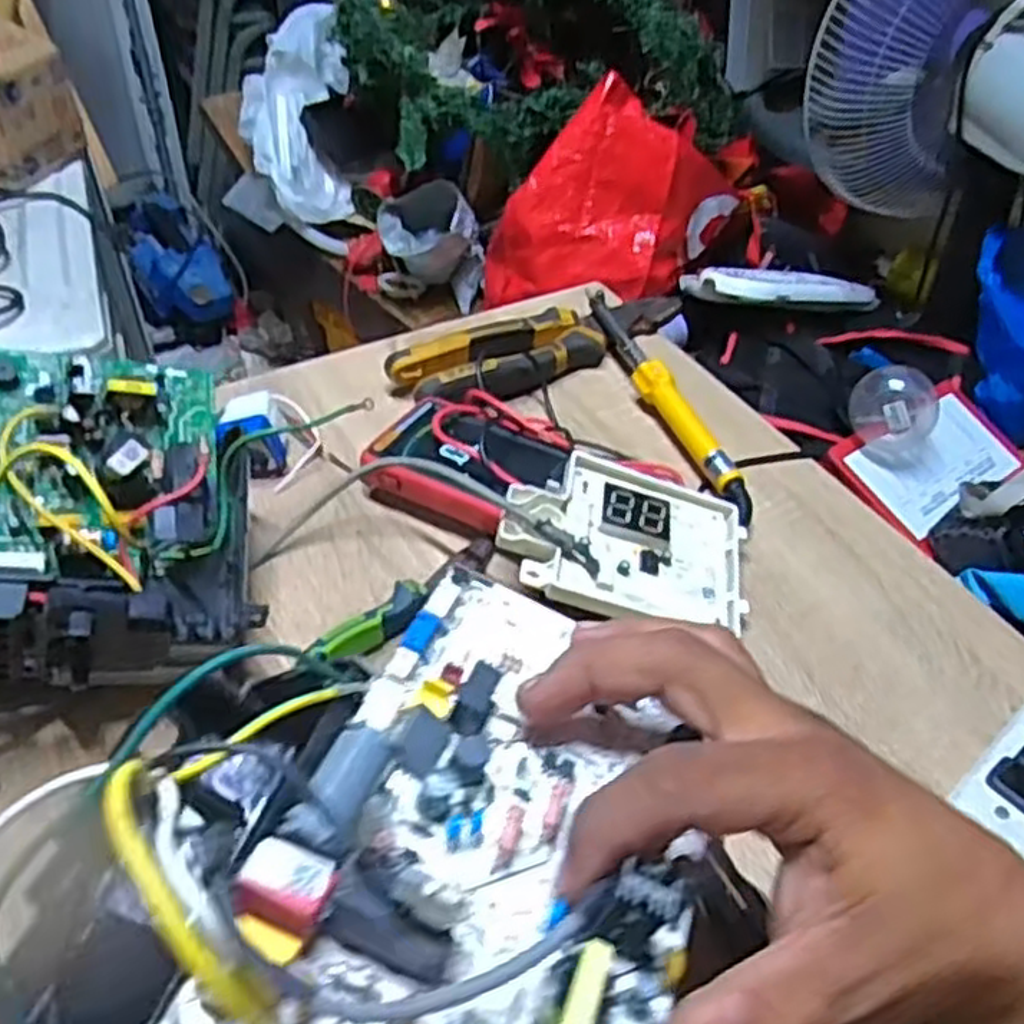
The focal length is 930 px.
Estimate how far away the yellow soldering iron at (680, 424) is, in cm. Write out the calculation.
Edges: (590, 292), (750, 523)
Actual size across the line of sight ≈ 19.1 cm
Size in the image = sqrt((750 - 590)^2 + (523 - 292)^2) = 281 px
Depth = focal length * actual size / size in the image = 930 * 19.1 / 281 = 63.2 cm
